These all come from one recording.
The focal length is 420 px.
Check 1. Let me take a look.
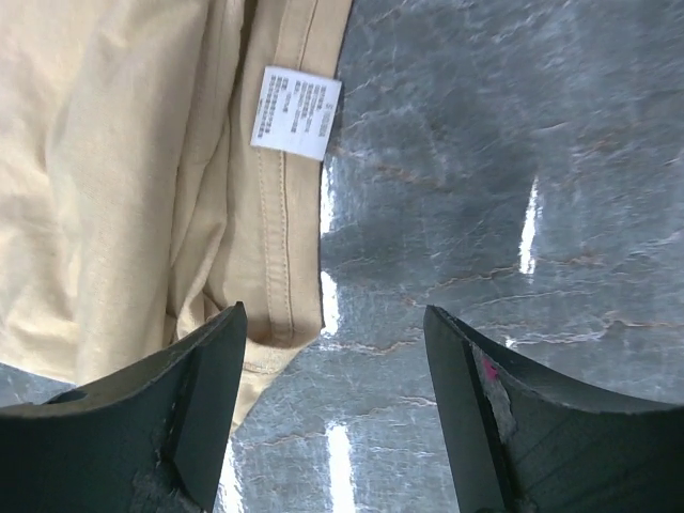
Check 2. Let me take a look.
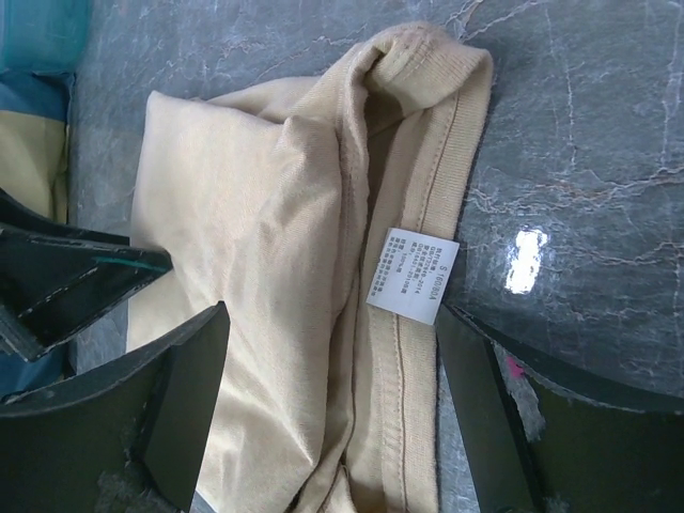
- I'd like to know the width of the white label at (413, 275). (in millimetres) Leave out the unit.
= 27
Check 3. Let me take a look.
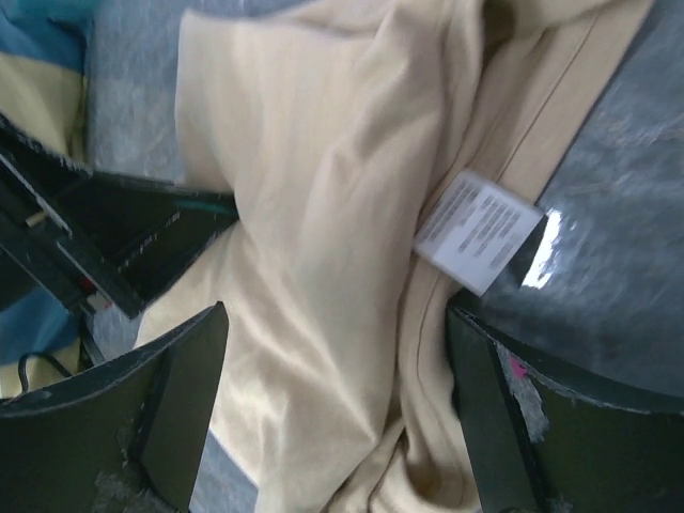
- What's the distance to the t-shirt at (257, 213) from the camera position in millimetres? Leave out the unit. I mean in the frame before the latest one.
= 175
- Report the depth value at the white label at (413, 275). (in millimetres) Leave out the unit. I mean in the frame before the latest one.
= 151
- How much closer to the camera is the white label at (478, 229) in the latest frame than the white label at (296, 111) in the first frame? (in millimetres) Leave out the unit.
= 31
